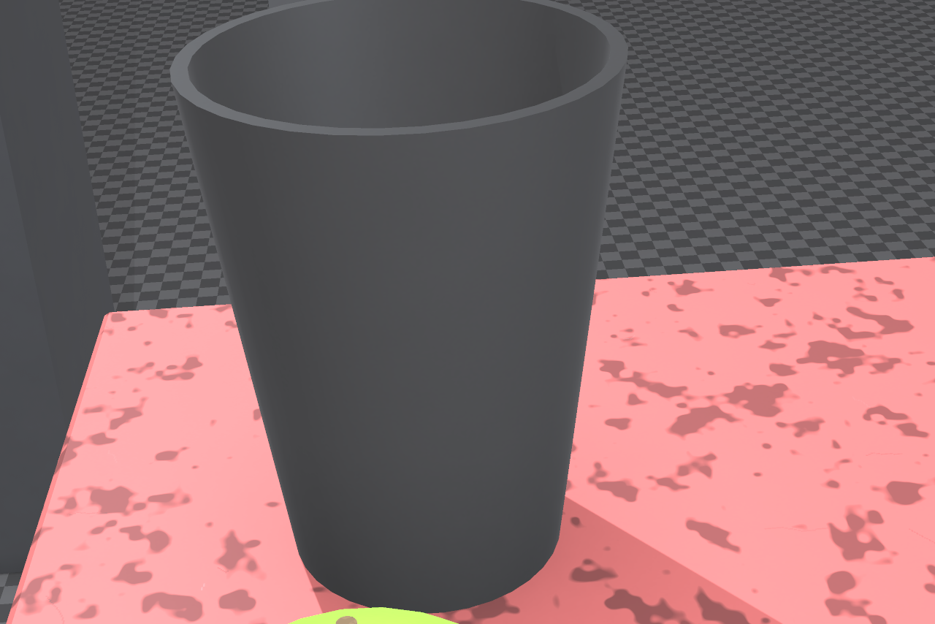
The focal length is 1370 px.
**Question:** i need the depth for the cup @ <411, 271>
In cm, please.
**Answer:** 21.9 centimetres

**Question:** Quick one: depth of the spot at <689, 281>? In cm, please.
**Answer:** 38.0 centimetres

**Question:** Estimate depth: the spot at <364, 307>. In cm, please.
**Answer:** 22.3 centimetres

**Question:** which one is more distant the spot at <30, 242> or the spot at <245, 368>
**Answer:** the spot at <30, 242>

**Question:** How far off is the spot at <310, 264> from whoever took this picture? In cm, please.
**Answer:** 22.1 centimetres

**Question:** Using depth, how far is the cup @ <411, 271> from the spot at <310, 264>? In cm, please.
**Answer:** 1.7 centimetres

